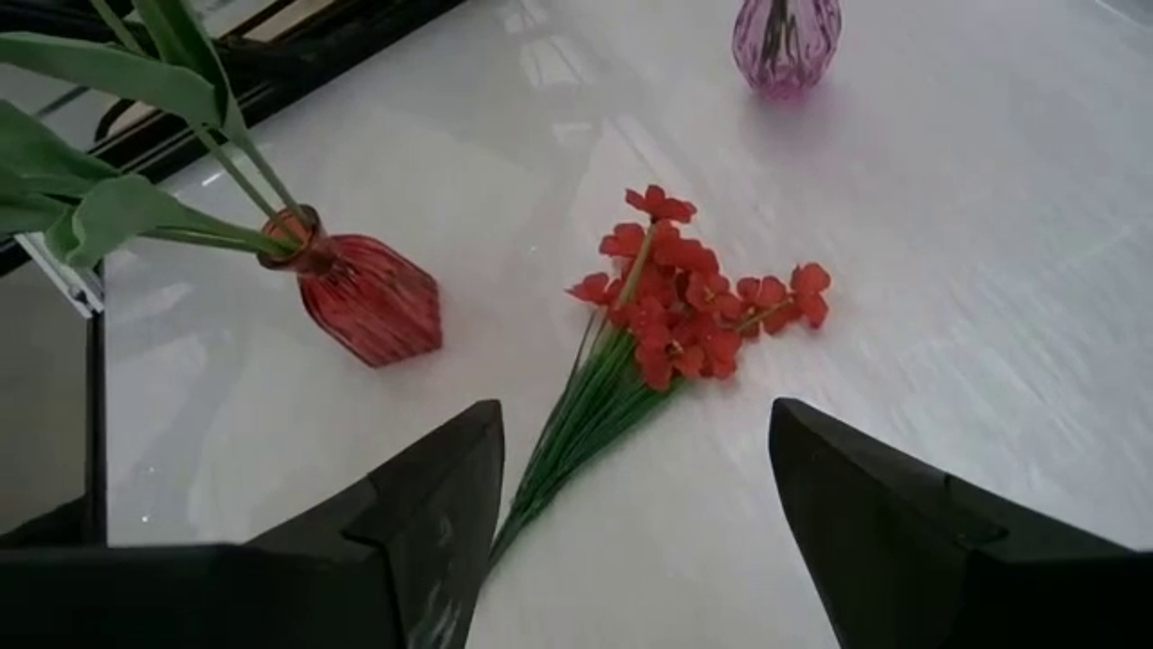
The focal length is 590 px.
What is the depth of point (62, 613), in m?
0.036
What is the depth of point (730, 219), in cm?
35.6
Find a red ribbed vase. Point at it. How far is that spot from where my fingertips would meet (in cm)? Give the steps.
Where the fingertips would meet: at (643, 427), depth ≈ 10.9 cm
Red ribbed vase: at (368, 296), depth ≈ 33.0 cm
Forward = object depth − fingertip depth = 33.0 − 10.9 = 22.1 cm
Right of the fingertips ≈ -13.5 cm
Down from the fingertips ≈ -3.6 cm
Distance = √(forward² + right² + down²) = √(22.1² + (-13.5)² + (-3.6)²) = 26.1 cm
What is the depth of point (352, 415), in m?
0.373
